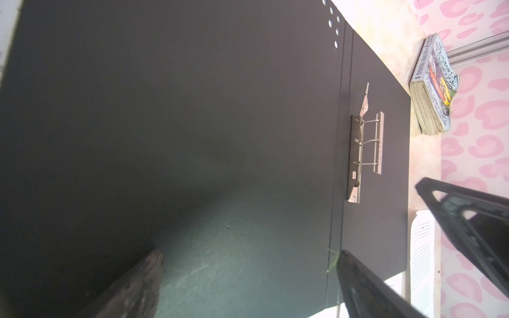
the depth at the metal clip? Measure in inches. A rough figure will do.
approximately 9 in
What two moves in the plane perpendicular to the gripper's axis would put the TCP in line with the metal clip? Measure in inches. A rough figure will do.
5 in to the right, 0 in up
